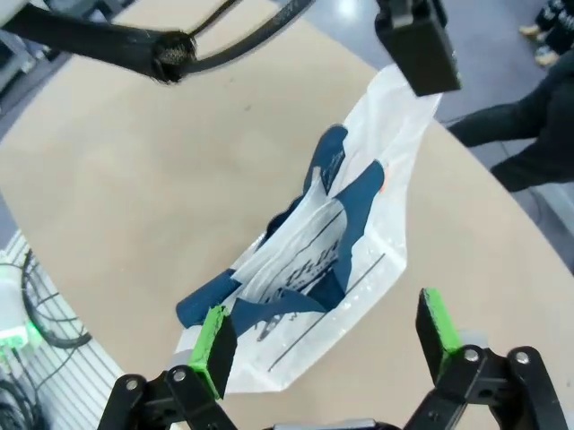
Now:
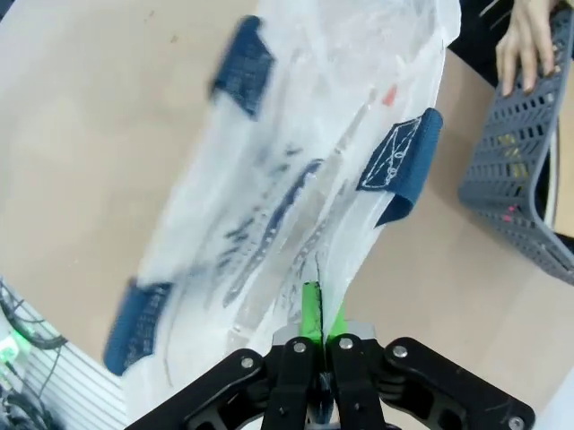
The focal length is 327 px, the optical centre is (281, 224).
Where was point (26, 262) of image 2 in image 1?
[73, 262]
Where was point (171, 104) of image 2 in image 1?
[238, 163]
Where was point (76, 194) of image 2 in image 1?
[138, 217]
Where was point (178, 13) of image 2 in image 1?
[254, 86]
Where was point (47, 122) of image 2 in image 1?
[123, 147]
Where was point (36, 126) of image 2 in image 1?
[110, 148]
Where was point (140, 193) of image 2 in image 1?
[197, 230]
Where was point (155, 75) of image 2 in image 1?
[228, 135]
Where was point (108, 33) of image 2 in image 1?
[191, 86]
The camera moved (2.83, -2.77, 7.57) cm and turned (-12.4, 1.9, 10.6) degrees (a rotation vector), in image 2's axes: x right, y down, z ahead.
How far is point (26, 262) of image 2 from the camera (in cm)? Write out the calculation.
Match in image 1: (73, 262)
Lens distortion: too large to triangulate
Estimated depth ≈ 36.1 cm
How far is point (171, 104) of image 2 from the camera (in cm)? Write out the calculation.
Match in image 1: (238, 163)
Lens distortion: too large to triangulate
Estimated depth ≈ 35.7 cm
